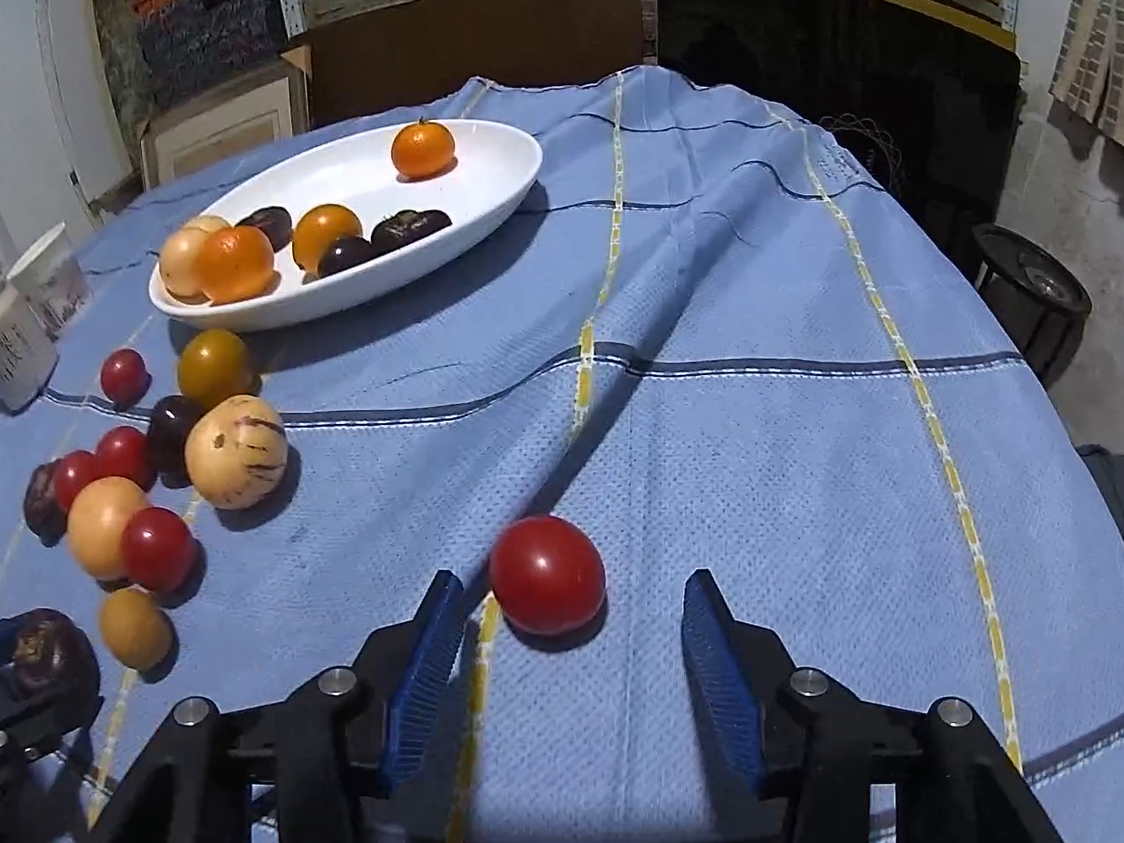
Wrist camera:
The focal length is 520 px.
1. Swinging the camera left or right would put the orange located at (232,265) closer to the centre of view. Which is it?
left
2. Suppose the red tomato located at (546,570) and the orange located at (232,265) swapped positions. From the camera's view, which side of the red tomato located at (546,570) would the orange located at (232,265) sit on, right or left?
right
3. Scanning the picture left to right like English text, which would you reach first, the red tomato located at (546,570) or the tan round fruit located at (236,444)?
the tan round fruit
4. If someone wrongly assumed the orange located at (232,265) and the tan round fruit located at (236,444) were equally far from the camera, would they underestimate or overestimate how big the orange located at (232,265) is compared with the tan round fruit located at (236,444)?
underestimate
